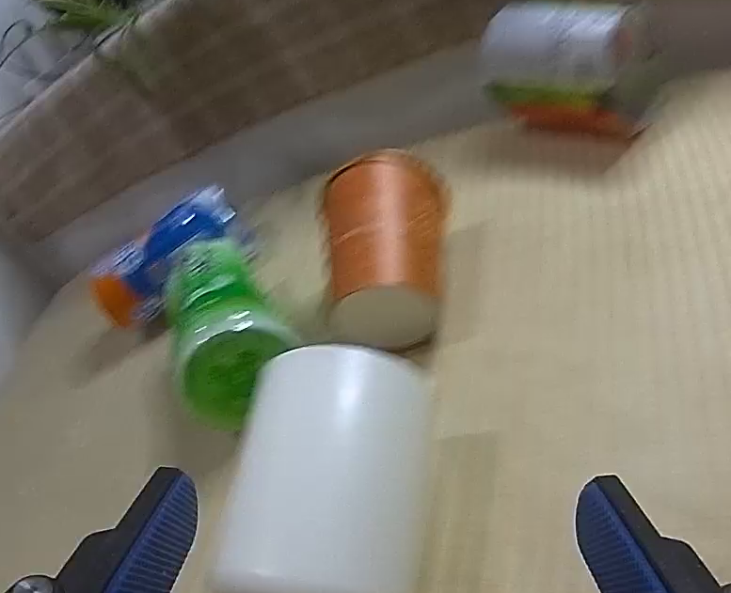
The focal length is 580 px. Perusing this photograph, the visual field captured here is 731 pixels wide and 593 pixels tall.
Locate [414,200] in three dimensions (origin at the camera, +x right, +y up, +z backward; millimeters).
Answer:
(25, 49, -290)

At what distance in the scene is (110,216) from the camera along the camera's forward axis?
0.59 metres

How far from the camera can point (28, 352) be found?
55.6cm

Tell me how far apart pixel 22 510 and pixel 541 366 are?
379mm

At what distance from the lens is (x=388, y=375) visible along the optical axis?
8.19 inches

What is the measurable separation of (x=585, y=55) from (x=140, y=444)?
1.179 ft

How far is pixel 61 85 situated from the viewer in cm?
47.9

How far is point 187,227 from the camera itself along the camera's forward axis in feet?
1.31

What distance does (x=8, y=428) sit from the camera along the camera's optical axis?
459 mm

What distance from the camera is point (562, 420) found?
22.2 cm

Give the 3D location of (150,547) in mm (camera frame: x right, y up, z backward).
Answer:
(-38, -44, -90)

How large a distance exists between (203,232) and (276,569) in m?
0.28

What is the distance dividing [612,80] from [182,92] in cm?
34.8

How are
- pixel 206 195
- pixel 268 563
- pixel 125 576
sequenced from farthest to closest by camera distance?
pixel 206 195, pixel 268 563, pixel 125 576

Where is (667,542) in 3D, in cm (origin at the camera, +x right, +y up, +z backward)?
(5.1, -4.1, -8.1)

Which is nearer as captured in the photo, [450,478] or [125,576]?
[125,576]

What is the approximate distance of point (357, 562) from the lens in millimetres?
163

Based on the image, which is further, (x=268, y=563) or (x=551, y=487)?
(x=551, y=487)

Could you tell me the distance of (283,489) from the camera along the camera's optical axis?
0.588 ft

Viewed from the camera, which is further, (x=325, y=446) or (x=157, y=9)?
(x=157, y=9)

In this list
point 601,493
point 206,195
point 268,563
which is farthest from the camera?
point 206,195

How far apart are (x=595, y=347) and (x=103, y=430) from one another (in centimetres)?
32.7

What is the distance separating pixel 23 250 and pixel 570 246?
2.166 feet
